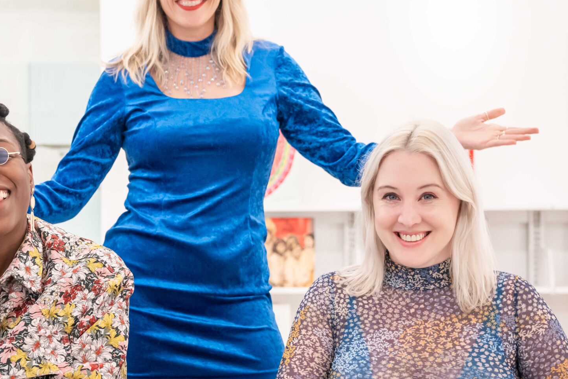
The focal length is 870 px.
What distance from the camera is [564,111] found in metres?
4.61

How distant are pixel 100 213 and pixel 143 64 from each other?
2574 mm

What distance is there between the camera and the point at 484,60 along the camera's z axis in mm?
4575

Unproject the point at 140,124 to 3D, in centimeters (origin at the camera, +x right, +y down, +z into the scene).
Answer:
(-34, -16, 205)

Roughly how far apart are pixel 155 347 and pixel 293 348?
45cm

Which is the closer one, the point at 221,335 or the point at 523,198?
the point at 221,335

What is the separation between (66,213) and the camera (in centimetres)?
212

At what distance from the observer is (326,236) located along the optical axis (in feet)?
14.6

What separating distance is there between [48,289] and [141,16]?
2.63ft

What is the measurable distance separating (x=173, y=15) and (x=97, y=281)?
734 millimetres

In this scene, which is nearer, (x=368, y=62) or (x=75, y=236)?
(x=75, y=236)

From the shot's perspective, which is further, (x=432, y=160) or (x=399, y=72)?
(x=399, y=72)

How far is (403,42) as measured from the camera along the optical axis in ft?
14.8

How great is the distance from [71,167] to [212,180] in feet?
1.24

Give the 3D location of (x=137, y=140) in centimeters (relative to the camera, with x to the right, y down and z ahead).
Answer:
(-35, -12, 205)

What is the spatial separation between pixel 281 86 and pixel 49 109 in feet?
9.32

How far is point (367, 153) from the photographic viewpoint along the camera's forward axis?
218 centimetres

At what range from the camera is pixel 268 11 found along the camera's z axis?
14.6 feet

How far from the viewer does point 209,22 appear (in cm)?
214

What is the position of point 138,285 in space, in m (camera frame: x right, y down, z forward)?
(-0.34, 0.23, 2.03)

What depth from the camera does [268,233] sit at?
167 inches

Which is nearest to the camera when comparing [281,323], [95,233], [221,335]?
[221,335]

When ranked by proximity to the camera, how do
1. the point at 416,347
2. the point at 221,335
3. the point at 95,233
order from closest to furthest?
the point at 416,347 < the point at 221,335 < the point at 95,233
